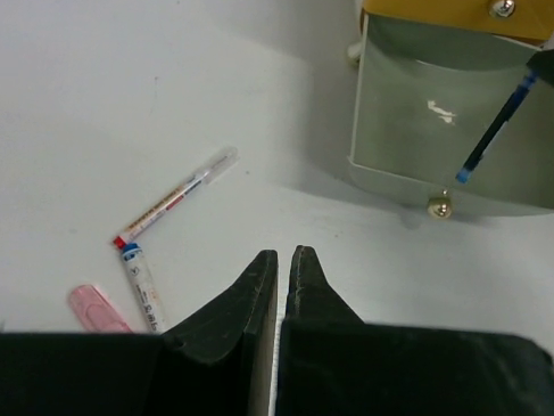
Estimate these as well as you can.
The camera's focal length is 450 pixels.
In three-dimensional space, how far apart are pixel [156, 132] and pixel [539, 81]?
a: 38.3 centimeters b: 18.6 centimeters
a: 38.3 centimeters
What's the distance from my viewpoint to pixel [178, 106]?
a: 41.7 centimeters b: 25.4 centimeters c: 112.6 centimeters d: 68.5 centimeters
a: 41.7 centimeters
How far away from the viewer does pixel [471, 37] sit?
a: 406.9 centimeters b: 193.0 centimeters c: 43.4 centimeters d: 91.5 centimeters
c: 43.4 centimeters
In three-dimensional space, how far apart are pixel [178, 106] and pixel [471, 37]?
a: 13.6 centimeters b: 29.6 centimeters
b: 29.6 centimeters
